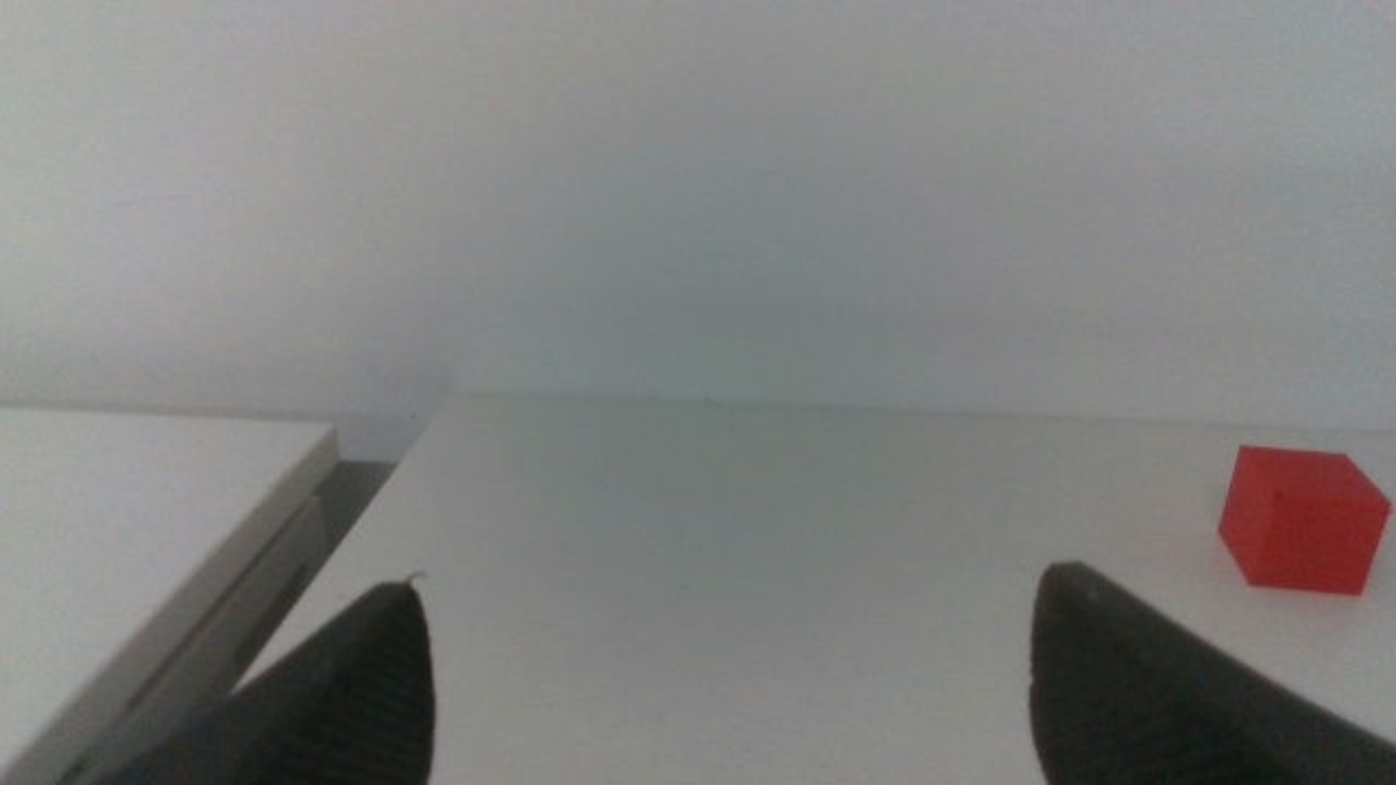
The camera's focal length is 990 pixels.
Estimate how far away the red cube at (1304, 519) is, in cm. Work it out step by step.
Actual size ≈ 7.0 cm
Endpoints: (1297, 589), (1311, 453)
Size in the image = sqrt((1311 - 1297)^2 + (589 - 453)^2) = 137 px
Distance = focal length * actual size / size in the image = 990 * 7.0 / 137 = 50.6 cm
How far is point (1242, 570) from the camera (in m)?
0.50
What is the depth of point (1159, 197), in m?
0.60
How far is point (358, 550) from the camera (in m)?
0.50
